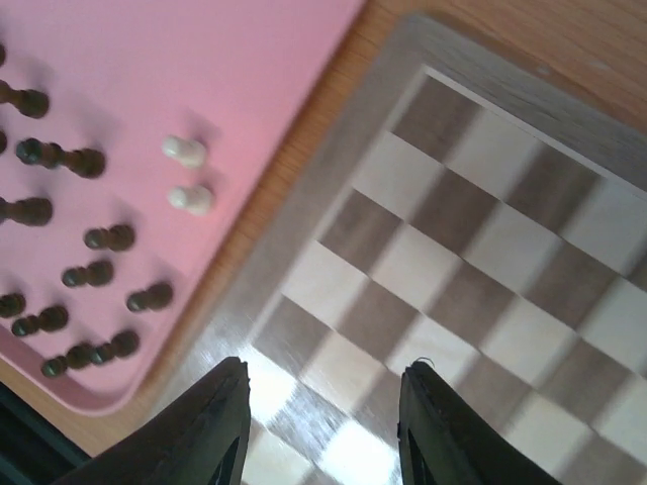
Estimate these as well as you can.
**Question:** Determine whether pixel x=107, y=341 is positioned farther from the camera than pixel x=380, y=462.
A) Yes B) No
**Answer:** A

**Question:** Determine whether pixel x=199, y=58 is positioned farther from the camera than pixel x=381, y=461.
A) No B) Yes
**Answer:** B

**Question:** Where along the depth axis is pixel x=234, y=281, counting from the camera?
A) 43.6 cm B) 95.9 cm C) 19.8 cm
**Answer:** C

